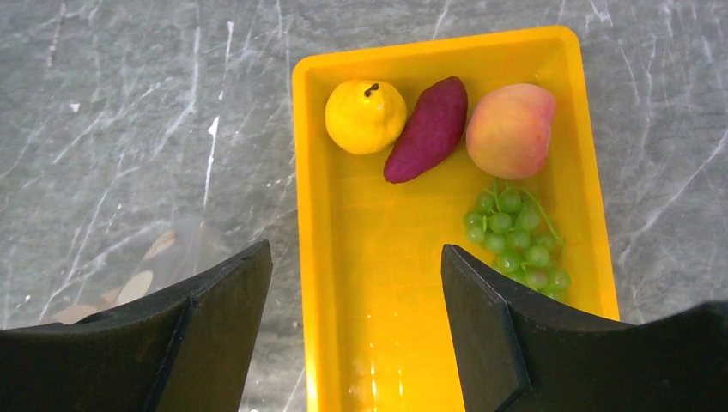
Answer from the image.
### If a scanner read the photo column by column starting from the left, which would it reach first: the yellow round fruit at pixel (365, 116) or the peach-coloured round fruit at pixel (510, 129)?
the yellow round fruit

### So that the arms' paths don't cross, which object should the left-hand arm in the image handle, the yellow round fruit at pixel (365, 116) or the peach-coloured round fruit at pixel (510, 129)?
the yellow round fruit

